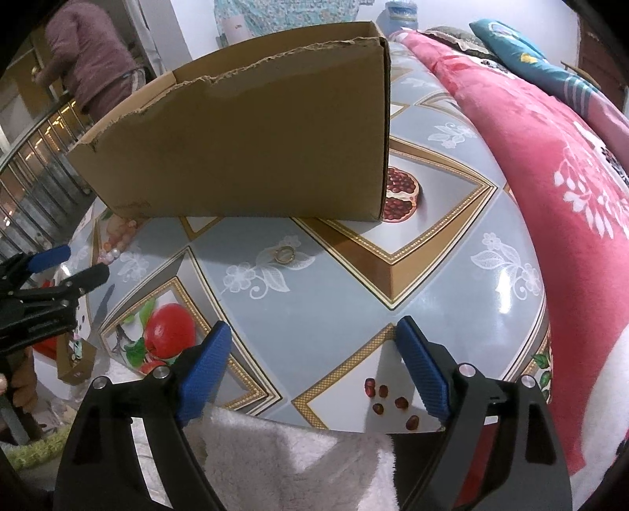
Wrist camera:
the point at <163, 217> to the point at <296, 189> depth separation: 0.060m.
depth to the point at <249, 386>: 0.115m.
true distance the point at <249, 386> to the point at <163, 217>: 0.179m.
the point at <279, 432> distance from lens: 0.102m.
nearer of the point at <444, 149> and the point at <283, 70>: The point at <283, 70>.
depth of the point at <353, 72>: 0.073m.
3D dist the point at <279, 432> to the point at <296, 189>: 0.139m.
